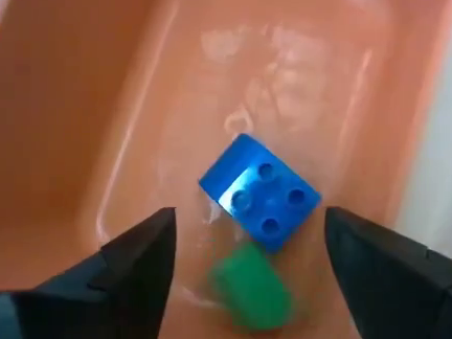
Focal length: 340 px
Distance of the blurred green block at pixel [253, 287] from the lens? about 134 millimeters
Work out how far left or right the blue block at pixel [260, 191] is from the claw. right: 7 millimeters
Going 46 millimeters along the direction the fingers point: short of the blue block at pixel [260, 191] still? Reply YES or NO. NO
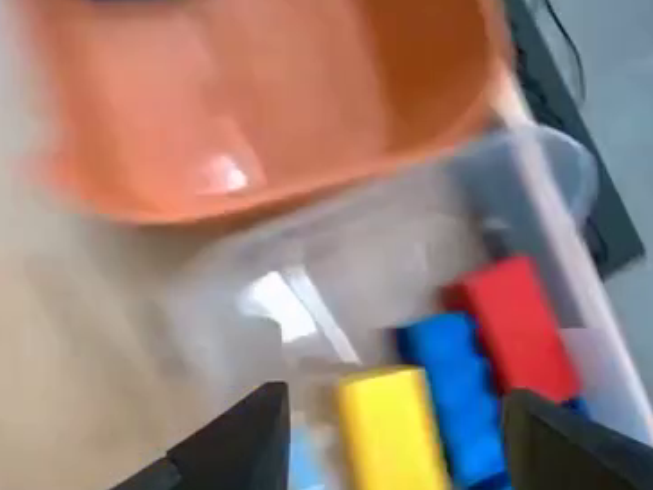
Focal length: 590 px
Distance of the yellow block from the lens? about 208 millimeters
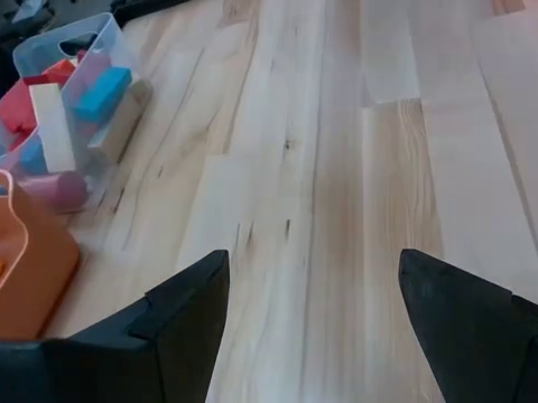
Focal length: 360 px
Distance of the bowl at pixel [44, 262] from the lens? about 253 millimeters
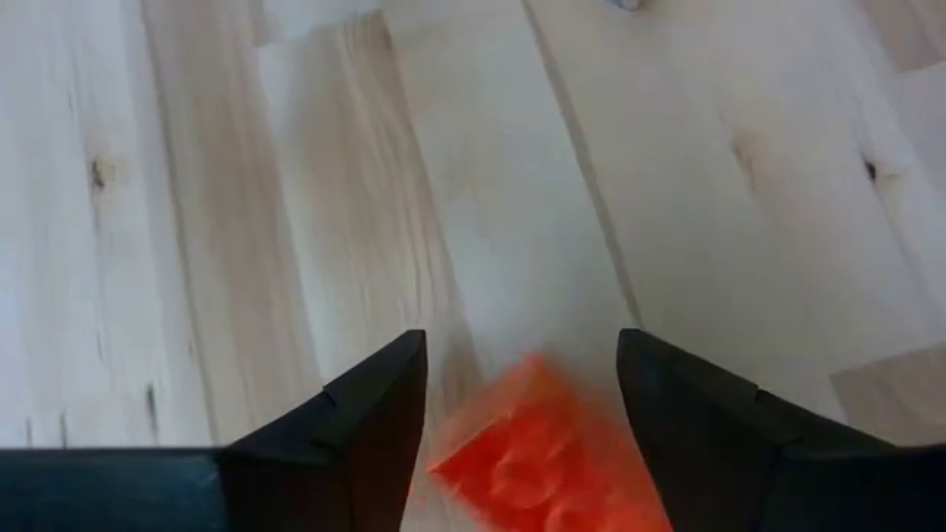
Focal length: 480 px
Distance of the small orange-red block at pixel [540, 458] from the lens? about 124 millimeters
